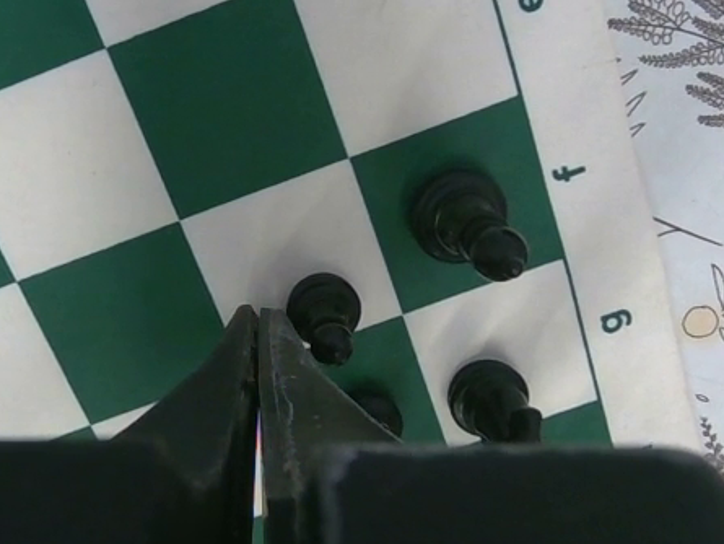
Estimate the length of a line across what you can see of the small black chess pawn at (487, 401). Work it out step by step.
Real span: about 1.7 cm
Edges: (449, 401), (527, 401)
Apparent span = 527 - 449 = 78 px
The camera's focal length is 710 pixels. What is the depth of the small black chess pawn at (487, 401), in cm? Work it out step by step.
Depth = focal length * real span / apparent span = 710 * 1.7 / 78 = 15.5 cm
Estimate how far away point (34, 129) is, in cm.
13.9
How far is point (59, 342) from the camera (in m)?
0.152
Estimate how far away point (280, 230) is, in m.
0.147
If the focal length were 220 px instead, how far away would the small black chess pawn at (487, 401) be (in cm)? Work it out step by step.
Depth = focal length * real span / apparent span = 220 * 1.7 / 78 = 4.8 cm
